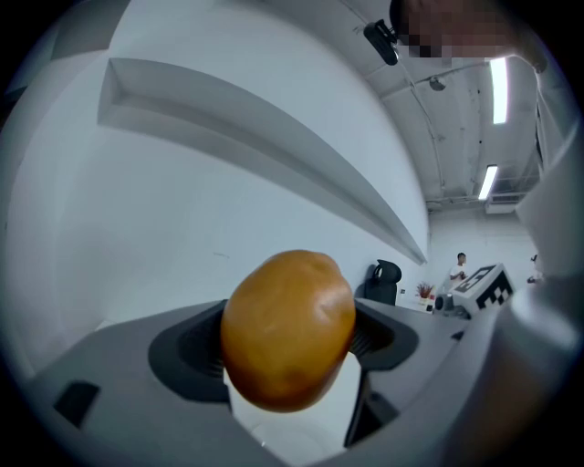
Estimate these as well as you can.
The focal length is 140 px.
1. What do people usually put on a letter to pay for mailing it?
A postage stamp
2. For this image, determine the depth of point column 275, row 207.
roughly 47.3 cm
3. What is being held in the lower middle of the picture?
A roundish orange-brown object, like a fruit or potato
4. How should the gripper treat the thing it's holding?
Hold it gently but firmly so it doesn't get bruised or slip out.
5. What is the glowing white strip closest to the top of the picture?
A ceiling light
6. What is the Euclidean distance between the food located at column 288, row 329 and point column 245, row 177?
roughly 45.2 cm
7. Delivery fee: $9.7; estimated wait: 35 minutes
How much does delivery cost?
$9.7
8. Depth of the food located at column 288, row 329 from the viewer?
roughly 4.3 cm
